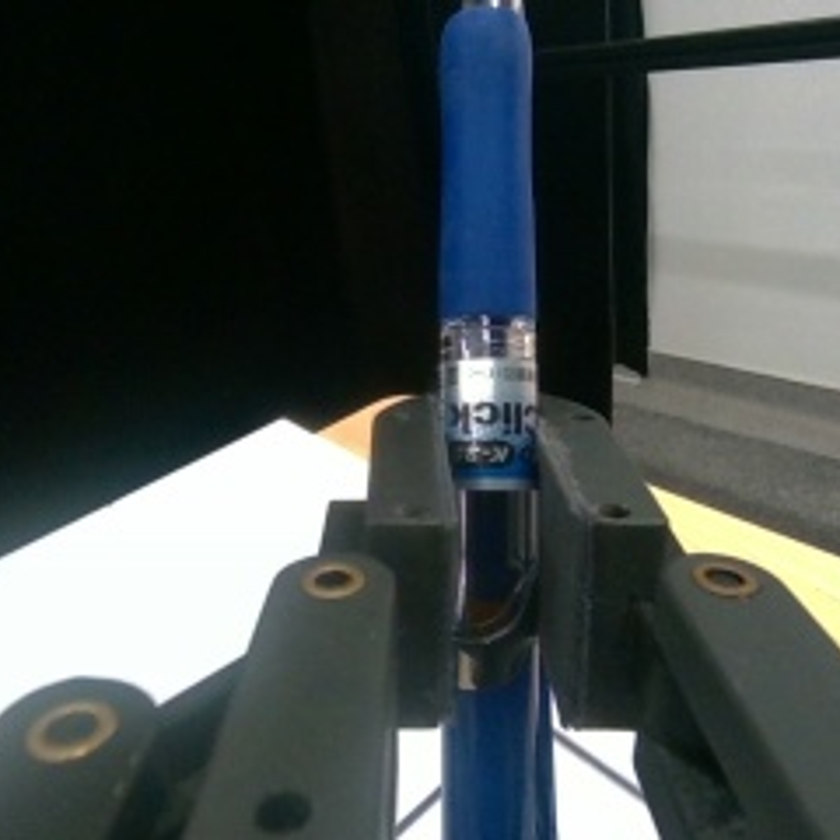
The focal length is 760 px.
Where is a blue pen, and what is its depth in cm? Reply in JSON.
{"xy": [495, 729], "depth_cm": 8.8}
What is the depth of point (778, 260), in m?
1.513
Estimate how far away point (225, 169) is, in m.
1.156
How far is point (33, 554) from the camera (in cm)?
41.3
